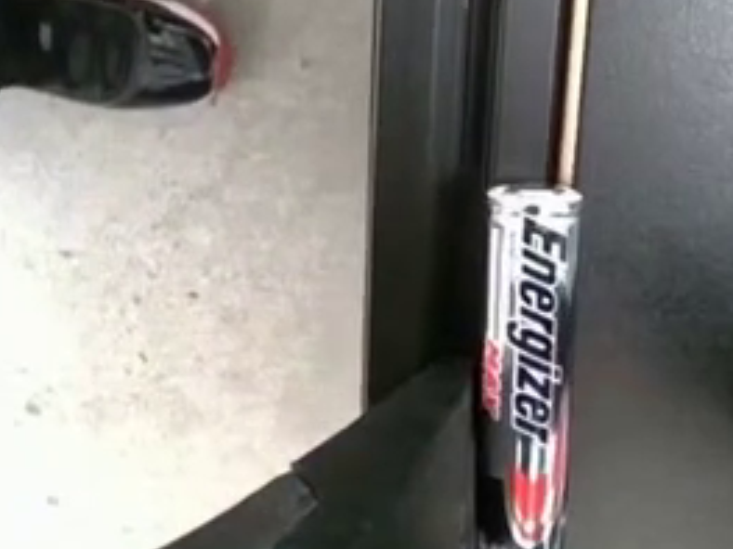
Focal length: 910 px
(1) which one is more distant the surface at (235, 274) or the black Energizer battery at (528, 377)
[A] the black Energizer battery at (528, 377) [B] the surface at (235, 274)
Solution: [B]
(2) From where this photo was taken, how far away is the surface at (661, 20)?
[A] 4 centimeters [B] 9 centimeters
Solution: [B]
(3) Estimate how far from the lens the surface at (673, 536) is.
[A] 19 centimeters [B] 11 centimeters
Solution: [B]
